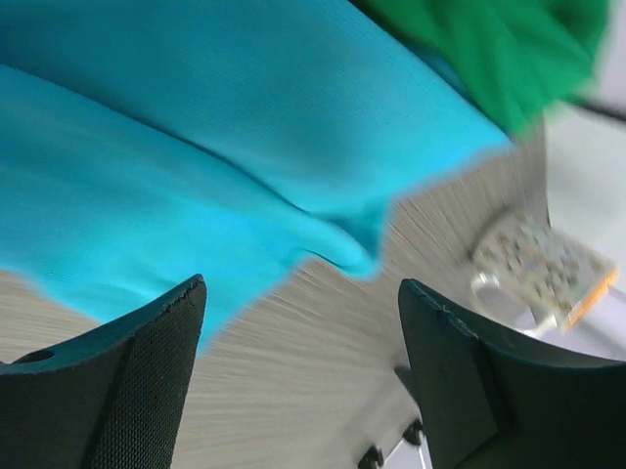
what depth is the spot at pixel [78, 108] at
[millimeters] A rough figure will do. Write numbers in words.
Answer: one hundred twenty-eight millimetres
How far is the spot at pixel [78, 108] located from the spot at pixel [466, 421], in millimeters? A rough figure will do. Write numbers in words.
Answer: one hundred forty-eight millimetres
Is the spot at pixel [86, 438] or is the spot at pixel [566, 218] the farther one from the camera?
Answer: the spot at pixel [566, 218]
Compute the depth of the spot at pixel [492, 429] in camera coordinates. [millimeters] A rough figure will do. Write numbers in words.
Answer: seventy-six millimetres
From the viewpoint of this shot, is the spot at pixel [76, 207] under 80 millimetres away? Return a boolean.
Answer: false
